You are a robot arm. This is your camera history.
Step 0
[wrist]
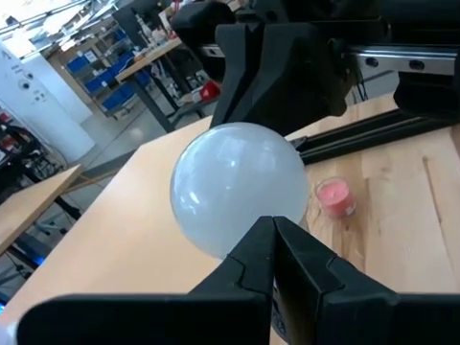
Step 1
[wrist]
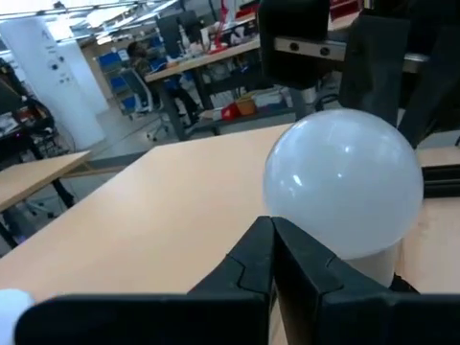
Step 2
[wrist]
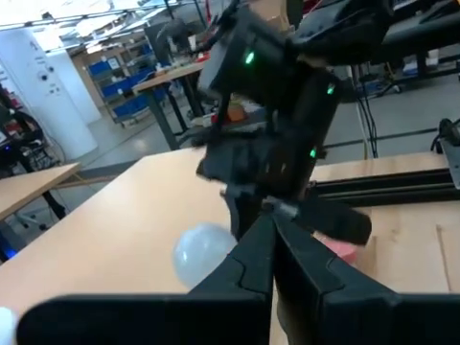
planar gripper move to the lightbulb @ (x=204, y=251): 5 cm to the left, then 11 cm down.
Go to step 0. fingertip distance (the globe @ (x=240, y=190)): 2 cm.
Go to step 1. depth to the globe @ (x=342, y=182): 12 cm.
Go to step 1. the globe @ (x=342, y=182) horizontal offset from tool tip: 3 cm to the right.
